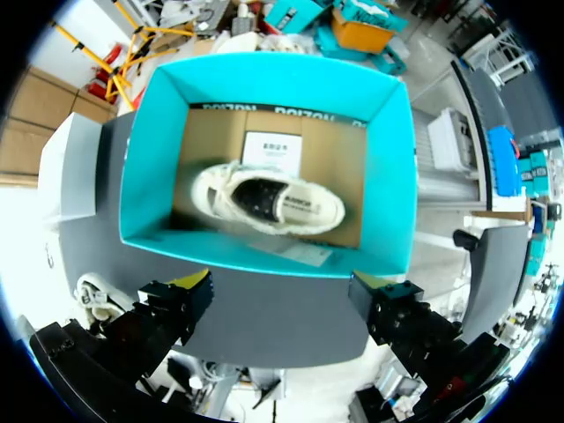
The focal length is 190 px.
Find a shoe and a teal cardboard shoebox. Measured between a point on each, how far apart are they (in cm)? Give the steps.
Shoe: pixel (269, 200), depth: about 28.2 cm
Teal cardboard shoebox: pixel (296, 81), depth: about 24.9 cm
Gap across the image: about 19.6 cm
Depth gap = 28.2 - 24.9 = 3.3 cm
Total distance = sqrt(gap across the image^2 + depth gap^2) = sqrt(19.6^2 + 3.3^2) = 19.9 cm
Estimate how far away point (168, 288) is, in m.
0.07
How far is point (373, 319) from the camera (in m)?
0.07
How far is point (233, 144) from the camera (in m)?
0.34
